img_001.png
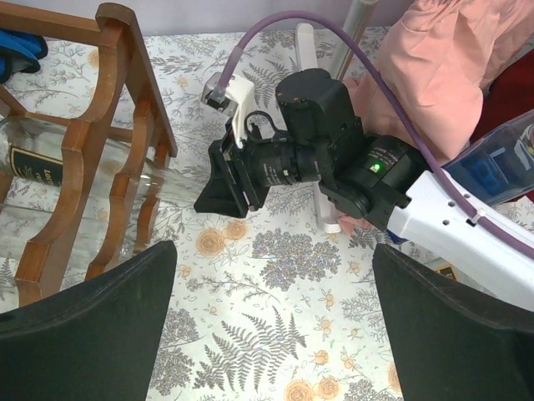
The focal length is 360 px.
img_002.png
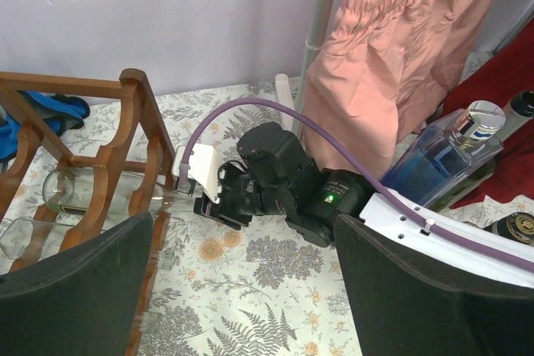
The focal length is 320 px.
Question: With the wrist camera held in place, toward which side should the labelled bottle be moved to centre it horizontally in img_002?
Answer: Left.

